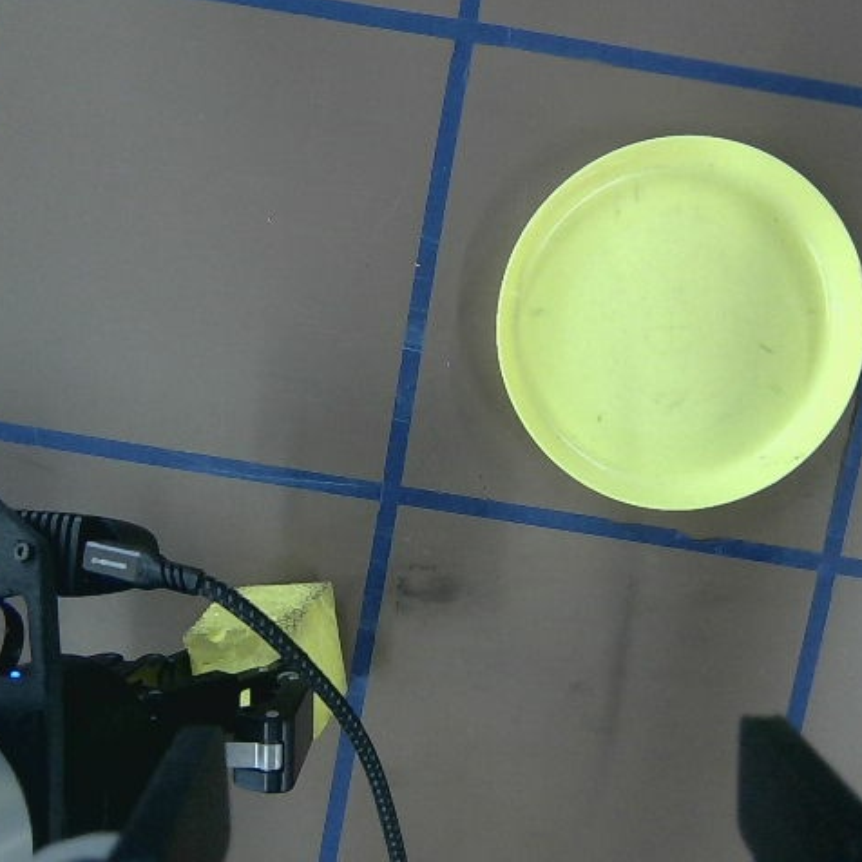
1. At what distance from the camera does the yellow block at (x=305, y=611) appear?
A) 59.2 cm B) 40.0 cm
B) 40.0 cm
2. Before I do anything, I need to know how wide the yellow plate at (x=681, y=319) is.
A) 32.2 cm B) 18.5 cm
B) 18.5 cm
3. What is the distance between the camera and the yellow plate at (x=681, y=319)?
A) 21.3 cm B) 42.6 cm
B) 42.6 cm
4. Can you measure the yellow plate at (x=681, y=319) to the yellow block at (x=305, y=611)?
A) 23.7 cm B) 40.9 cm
A) 23.7 cm
